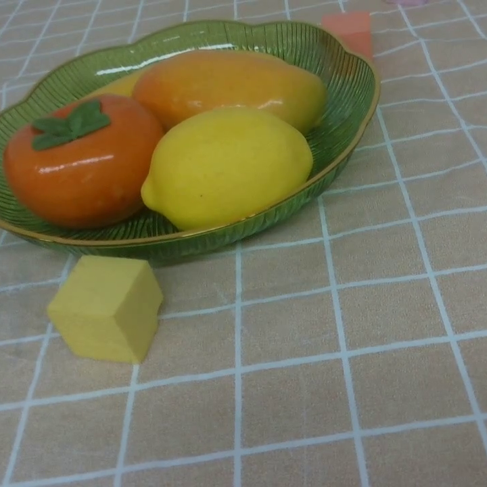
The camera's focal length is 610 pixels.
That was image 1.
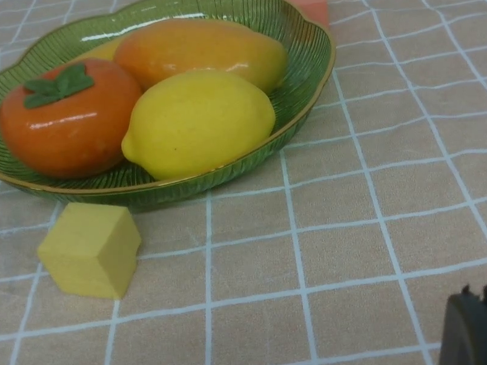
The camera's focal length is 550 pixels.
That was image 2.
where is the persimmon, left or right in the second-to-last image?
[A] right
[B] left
B
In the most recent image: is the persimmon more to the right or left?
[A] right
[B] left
B
